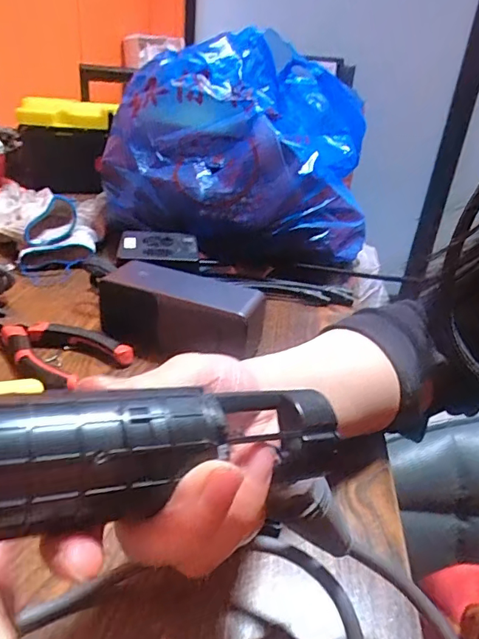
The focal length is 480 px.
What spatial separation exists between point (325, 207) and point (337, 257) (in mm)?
56

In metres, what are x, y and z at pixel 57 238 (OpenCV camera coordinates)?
(-0.203, -0.090, 0.534)

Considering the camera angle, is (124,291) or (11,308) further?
(11,308)

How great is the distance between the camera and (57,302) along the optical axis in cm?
45.7

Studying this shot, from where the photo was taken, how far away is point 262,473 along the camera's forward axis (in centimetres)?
14.2

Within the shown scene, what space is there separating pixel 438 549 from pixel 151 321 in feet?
1.344

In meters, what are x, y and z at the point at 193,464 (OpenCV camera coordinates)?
(-0.012, 0.039, 0.128)

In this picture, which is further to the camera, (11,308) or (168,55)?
(168,55)

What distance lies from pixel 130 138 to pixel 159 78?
70 millimetres

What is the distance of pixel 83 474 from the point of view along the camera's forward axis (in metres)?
0.114

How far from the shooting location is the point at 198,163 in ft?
1.685

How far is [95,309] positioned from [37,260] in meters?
0.111

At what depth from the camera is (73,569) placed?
11.0 centimetres

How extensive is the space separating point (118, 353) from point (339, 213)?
30.5cm

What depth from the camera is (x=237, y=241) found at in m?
0.499

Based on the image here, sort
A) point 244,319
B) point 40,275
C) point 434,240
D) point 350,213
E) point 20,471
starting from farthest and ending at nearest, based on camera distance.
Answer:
point 434,240 → point 350,213 → point 40,275 → point 244,319 → point 20,471

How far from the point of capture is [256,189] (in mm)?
486

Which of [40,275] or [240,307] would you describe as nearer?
[240,307]

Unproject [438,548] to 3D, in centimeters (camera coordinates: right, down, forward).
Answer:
(21.9, 25.1, 52.7)

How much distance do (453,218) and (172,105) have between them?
157.0 centimetres

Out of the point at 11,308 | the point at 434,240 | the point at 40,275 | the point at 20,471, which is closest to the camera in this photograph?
the point at 20,471

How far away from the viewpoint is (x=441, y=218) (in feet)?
5.989

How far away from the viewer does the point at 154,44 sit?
1312 mm
